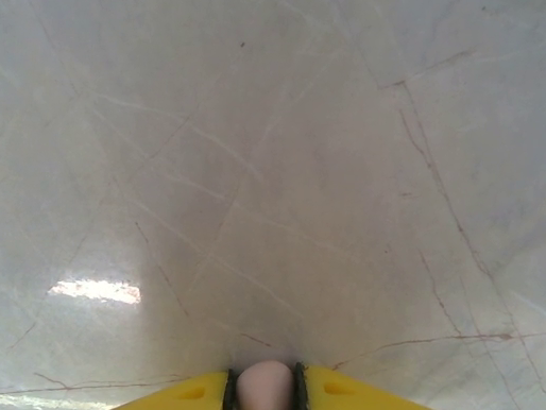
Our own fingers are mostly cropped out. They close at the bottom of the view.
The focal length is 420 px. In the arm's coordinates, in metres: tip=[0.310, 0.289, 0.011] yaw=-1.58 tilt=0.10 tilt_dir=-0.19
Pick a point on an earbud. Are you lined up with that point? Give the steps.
Earbud: at (267, 404)
Spot straight below the gripper: (263, 390)
Offset right in the picture: about 0.001 m
Offset up in the picture: about 0.005 m, ignoring height (the point only appears below the landing spot because of the viewpoint)
Picture right, in the arm's axes = (cos(yaw), sin(yaw)) = (cos(-1.58), sin(-1.58)) = (-0.009, -1.000)
Picture up, in the arm's axes = (-sin(yaw), cos(yaw)) = (1.000, -0.009)
Move = offset right * picture right + offset up * picture up = 0.001 * (-0.009, -1.000) + 0.005 * (1.000, -0.009) = (0.005, -0.001) m
Target = tip + move = (0.310, 0.289) + (0.005, -0.001) = (0.315, 0.288) m
Length of the move = sqrt(0.005^2 + (-0.001)^2) = 0.005 m
Lined up (within 0.02 m)? 0.005 < 0.02, so yes
